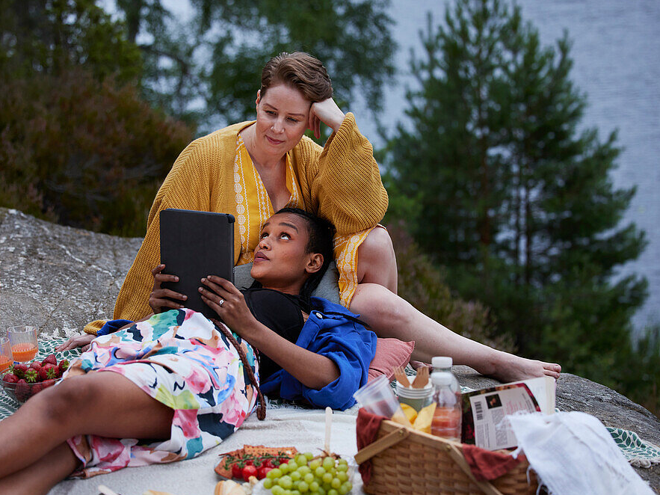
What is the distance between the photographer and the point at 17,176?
576cm

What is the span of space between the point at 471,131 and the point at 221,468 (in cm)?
763

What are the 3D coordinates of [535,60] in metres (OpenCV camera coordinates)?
(2.61, -2.37, 8.52)

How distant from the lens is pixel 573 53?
11.3 metres

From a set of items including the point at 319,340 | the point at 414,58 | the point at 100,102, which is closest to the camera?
the point at 319,340

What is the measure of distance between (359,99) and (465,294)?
440 centimetres

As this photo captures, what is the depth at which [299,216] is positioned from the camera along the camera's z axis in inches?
117

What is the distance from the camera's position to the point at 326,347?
268 cm

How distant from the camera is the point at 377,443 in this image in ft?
6.51

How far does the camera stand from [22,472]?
1.92 m

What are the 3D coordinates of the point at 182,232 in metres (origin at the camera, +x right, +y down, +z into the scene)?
(-0.56, -0.06, 2.53)

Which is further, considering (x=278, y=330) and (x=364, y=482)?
(x=278, y=330)

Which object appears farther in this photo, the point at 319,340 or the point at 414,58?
the point at 414,58

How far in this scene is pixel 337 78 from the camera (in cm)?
1087

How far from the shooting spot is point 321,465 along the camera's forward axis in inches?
80.3

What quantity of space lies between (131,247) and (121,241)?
111 mm

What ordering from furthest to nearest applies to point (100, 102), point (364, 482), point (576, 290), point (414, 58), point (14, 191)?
point (414, 58), point (576, 290), point (100, 102), point (14, 191), point (364, 482)

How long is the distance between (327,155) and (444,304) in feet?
10.4

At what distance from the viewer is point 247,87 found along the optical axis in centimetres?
990

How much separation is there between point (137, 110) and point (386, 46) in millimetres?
5703

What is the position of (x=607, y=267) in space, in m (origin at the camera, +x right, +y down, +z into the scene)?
(3.62, 0.26, 8.84)

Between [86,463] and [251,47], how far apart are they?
28.2 ft

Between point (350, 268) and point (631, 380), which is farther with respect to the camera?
point (631, 380)
